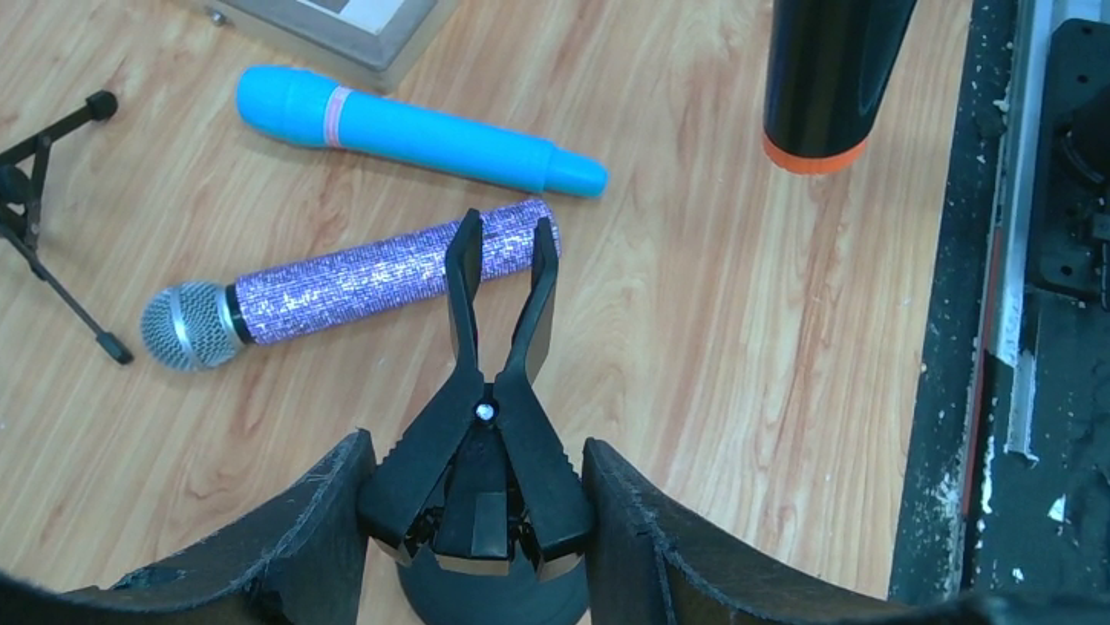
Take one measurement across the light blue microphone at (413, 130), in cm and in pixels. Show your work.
Physical size ≈ 23.2 cm
Endpoints: (237, 94), (605, 170)
Size in the image = √((605 − 237)² + (170 − 94)²) = 376 px
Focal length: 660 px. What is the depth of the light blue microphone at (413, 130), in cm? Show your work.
Depth = focal length × physical size ÷ size in the image = 660 × 23.2 ÷ 376 = 40.7 cm
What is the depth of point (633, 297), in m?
0.40
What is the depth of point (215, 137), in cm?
44.6
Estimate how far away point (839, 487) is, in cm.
35.7
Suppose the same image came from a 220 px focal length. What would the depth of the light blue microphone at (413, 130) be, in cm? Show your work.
Depth = focal length × physical size ÷ size in the image = 220 × 23.2 ÷ 376 = 13.6 cm
